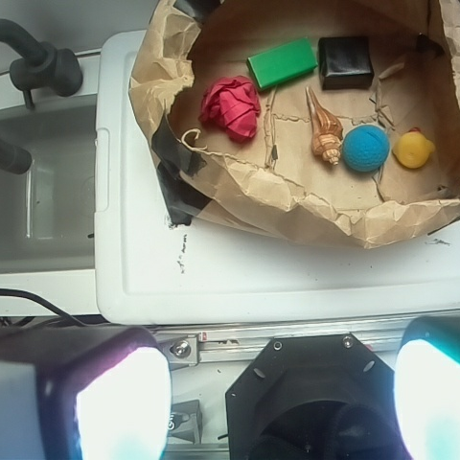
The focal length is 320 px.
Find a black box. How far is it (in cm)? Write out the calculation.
Location: (346, 60)
Opposite edges: (318, 63), (371, 63)
Size in pixels = 371 - 318 = 53 px
True size ≈ 4.8 cm
Distance from the camera = focal length × true size / size in pixels = 320 × 4.8 / 53 = 29.0 cm
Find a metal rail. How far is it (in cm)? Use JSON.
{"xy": [240, 353], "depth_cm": 28.1}
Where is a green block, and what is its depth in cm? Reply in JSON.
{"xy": [283, 64], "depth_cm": 29.2}
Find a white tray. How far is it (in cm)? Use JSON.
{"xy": [297, 268], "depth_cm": 28.5}
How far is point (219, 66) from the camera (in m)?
0.305
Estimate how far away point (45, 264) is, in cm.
30.2
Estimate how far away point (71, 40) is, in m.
0.312
